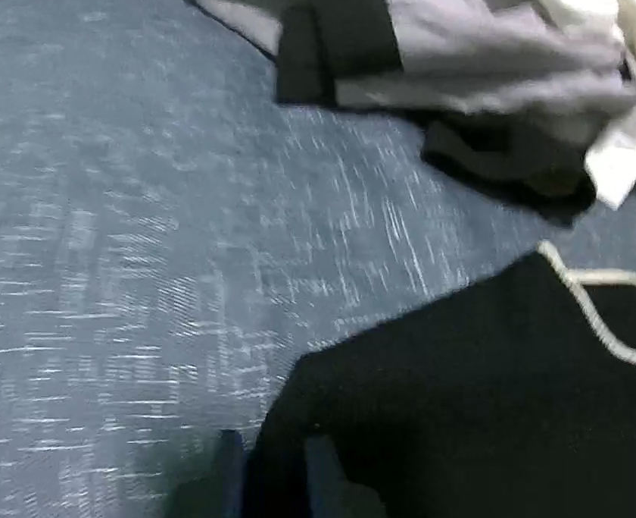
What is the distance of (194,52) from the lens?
10.84 inches

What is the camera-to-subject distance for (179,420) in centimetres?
13.5

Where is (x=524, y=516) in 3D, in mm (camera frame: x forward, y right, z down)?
(123, 69, 79)

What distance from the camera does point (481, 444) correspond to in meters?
0.136

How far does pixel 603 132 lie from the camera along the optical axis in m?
0.285

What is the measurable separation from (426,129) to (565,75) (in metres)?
0.096

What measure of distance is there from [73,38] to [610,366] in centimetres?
36.8

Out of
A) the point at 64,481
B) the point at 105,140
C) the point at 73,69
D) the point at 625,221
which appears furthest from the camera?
the point at 625,221

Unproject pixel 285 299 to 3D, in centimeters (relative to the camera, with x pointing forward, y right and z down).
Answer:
(17.3, -1.2, 1.5)

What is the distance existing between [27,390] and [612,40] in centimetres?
34.7

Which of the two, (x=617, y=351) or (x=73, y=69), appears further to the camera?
(x=73, y=69)

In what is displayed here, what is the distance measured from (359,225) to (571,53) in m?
0.168

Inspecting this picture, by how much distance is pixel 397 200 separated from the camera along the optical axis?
0.224 m

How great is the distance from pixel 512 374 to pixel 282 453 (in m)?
0.087

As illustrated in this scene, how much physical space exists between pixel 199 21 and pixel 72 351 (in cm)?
26.6

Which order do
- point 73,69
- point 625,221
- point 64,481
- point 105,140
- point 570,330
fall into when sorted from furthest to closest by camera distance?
1. point 625,221
2. point 73,69
3. point 105,140
4. point 570,330
5. point 64,481

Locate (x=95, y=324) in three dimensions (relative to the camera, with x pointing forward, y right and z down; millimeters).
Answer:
(148, -77, 21)

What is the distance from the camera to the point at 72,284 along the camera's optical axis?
15.5 cm

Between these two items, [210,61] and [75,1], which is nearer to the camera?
[210,61]

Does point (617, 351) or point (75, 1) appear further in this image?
point (75, 1)

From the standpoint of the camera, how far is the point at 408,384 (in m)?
0.144

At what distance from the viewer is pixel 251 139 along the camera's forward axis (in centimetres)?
22.9

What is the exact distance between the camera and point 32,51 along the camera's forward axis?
25.2 cm
